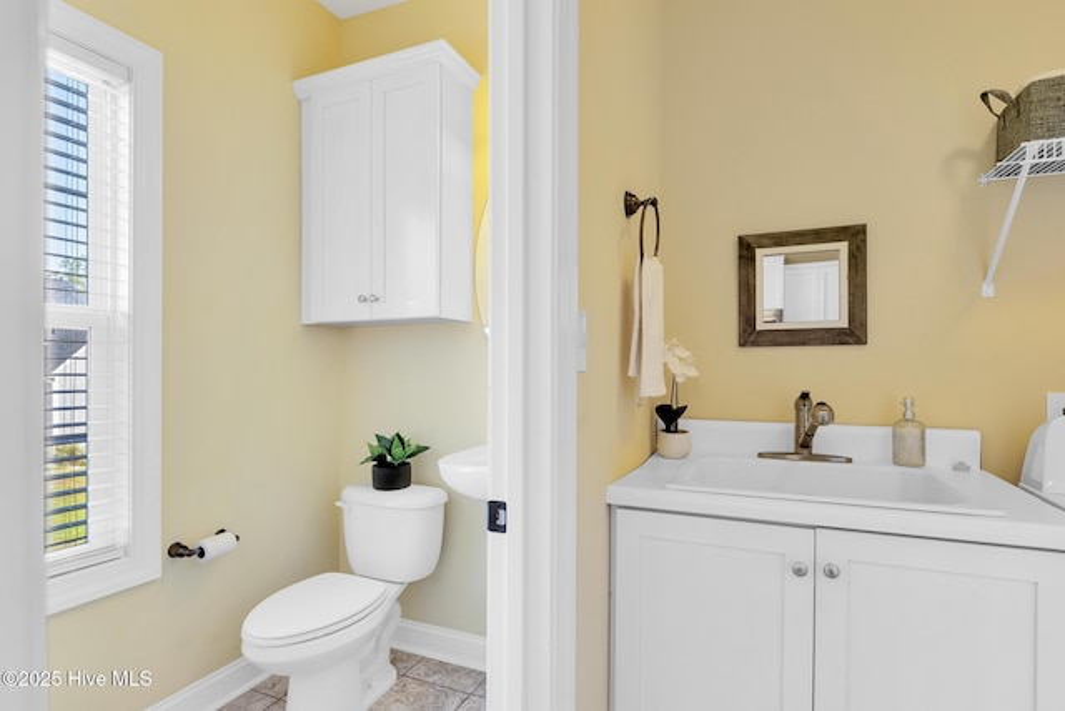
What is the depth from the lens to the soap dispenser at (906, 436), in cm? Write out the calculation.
Opposite edges: (909, 396), (909, 467)
Physical size across the line of sight: about 20.2 cm
Apparent size = 467 - 396 = 71 px
Focal length: about 570 px
Depth = focal length * physical size / apparent size = 570 * 20.2 / 71 = 162.2 cm
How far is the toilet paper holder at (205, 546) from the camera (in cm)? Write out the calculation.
Opposite edges: (168, 556), (239, 536)
Physical size across the line of sight: about 24.3 cm
Apparent size = sqrt((239 - 168)^2 + (556 - 536)^2) = 74 px
Depth = focal length * physical size / apparent size = 570 * 24.3 / 74 = 187.2 cm
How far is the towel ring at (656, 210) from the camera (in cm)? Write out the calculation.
Opposite edges: (652, 197), (652, 256)
Physical size across the line of sight: about 17.8 cm
Apparent size = 256 - 197 = 59 px
Depth = focal length * physical size / apparent size = 570 * 17.8 / 59 = 172.0 cm
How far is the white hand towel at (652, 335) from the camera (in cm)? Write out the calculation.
Opposite edges: (649, 257), (653, 397)
Physical size across the line of sight: about 37.4 cm
Apparent size = sqrt((653 - 649)^2 + (397 - 257)^2) = 140 px
Depth = focal length * physical size / apparent size = 570 * 37.4 / 140 = 152.3 cm
